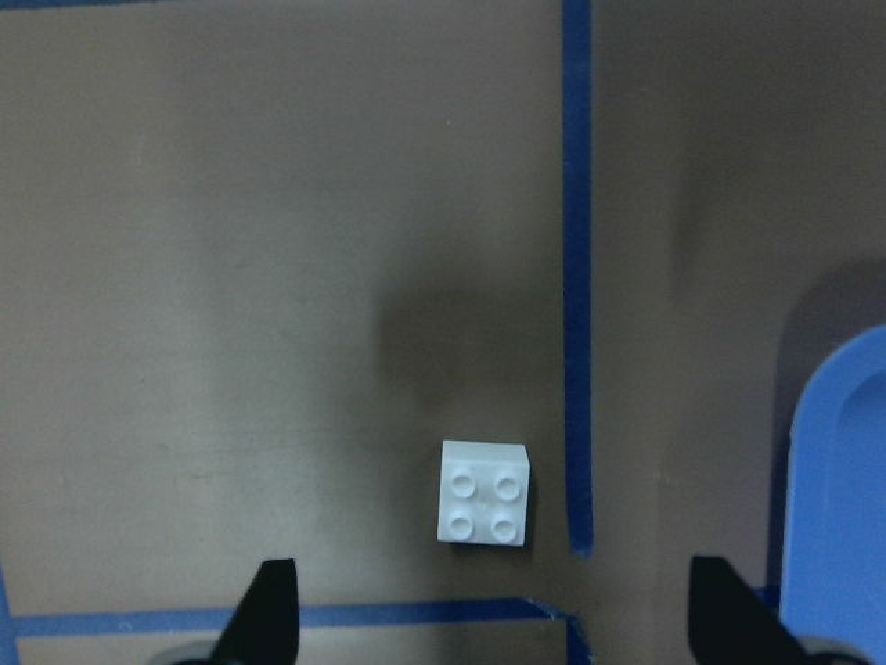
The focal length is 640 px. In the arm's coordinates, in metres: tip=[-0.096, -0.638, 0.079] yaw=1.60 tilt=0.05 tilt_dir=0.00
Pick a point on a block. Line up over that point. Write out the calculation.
Block: at (485, 477)
Going straight down, the gripper lands at: (481, 450)
Error right in the image: about 0.001 m
Error up in the image: about -0.010 m
Image right, in the arm's axes = (cos(yaw), sin(yaw)) = (cos(1.60), sin(1.60)) = (-0.029, 1.000)
Image up, in the arm's axes = (-sin(yaw), cos(yaw)) = (-1.000, -0.029)
Move = error right * image right + error up * image up = 0.001 * (-0.029, 1.000) + (-0.010) * (-1.000, -0.029) = (0.010, 0.001) m
Goal = tip + move = (-0.096, -0.638) + (0.010, 0.001) = (-0.086, -0.637) m
Length of the move = sqrt(0.010^2 + 0.001^2) = 0.010 m
Lined up already (within 0.02 m)? 0.010 < 0.02, so yes
